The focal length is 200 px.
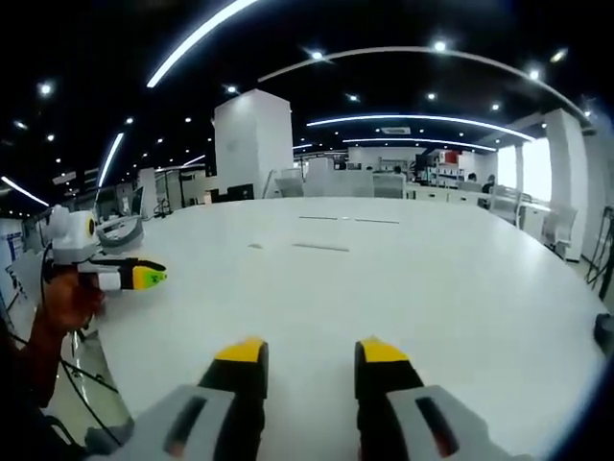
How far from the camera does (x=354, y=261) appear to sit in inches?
11.31

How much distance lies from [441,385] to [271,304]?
0.172 metres

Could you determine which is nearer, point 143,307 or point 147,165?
point 143,307

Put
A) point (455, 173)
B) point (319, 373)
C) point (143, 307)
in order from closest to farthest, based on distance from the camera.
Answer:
point (319, 373)
point (143, 307)
point (455, 173)

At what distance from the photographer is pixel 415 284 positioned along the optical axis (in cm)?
21.1

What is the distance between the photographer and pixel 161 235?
0.574 meters

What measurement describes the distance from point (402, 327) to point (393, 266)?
12.4cm

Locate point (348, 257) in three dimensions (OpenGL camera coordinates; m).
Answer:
(0.060, -0.021, -0.303)

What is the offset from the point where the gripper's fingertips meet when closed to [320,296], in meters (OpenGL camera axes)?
(0.001, -0.001, -0.083)

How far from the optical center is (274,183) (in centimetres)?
293.3

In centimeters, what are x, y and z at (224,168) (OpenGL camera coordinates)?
(-150.3, 132.6, -316.3)

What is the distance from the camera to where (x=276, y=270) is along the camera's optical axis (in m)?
0.278

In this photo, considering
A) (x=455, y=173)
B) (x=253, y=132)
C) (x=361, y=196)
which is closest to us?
(x=361, y=196)

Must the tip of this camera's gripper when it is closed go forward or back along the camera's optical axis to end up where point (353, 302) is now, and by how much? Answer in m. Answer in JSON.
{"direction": "forward", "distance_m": 0.068}

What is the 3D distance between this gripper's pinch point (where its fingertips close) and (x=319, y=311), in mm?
58

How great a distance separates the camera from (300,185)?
9.092 feet

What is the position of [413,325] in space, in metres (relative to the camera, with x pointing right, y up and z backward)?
(0.091, -0.071, -0.150)

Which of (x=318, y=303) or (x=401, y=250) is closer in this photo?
(x=318, y=303)

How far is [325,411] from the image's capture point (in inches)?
3.45

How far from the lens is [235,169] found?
10.085 feet

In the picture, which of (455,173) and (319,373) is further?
(455,173)

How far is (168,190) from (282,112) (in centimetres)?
444.2

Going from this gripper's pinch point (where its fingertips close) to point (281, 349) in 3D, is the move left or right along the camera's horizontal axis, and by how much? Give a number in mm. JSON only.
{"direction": "left", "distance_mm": 33}

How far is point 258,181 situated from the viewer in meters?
2.988

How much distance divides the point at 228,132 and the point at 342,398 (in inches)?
145.75

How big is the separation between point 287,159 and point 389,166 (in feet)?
11.858

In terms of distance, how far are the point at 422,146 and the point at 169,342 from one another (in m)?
6.804
